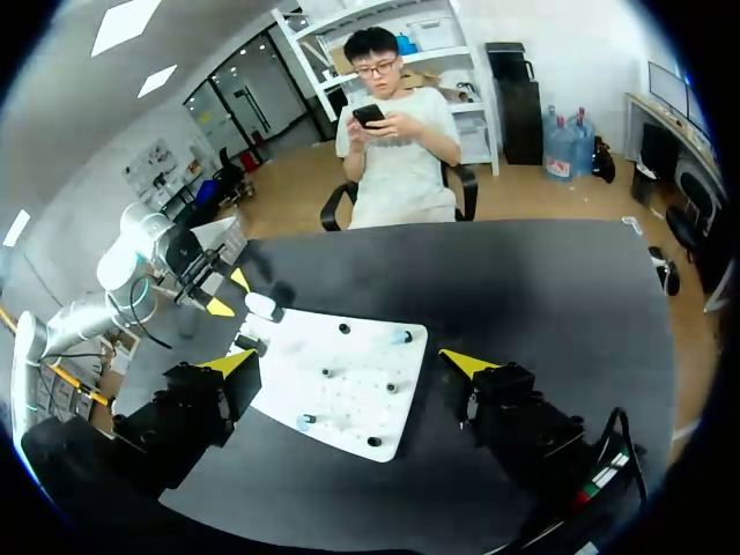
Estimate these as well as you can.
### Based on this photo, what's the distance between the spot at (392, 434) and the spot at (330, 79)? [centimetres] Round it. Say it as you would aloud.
Two hundred one centimetres

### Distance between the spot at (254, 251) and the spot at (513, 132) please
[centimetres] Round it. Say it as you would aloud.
One hundred ninety-six centimetres

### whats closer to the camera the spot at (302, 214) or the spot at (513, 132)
The spot at (513, 132)

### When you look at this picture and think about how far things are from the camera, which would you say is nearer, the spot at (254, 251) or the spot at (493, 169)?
The spot at (254, 251)

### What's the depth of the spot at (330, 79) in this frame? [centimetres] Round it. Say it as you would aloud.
One hundred forty-two centimetres

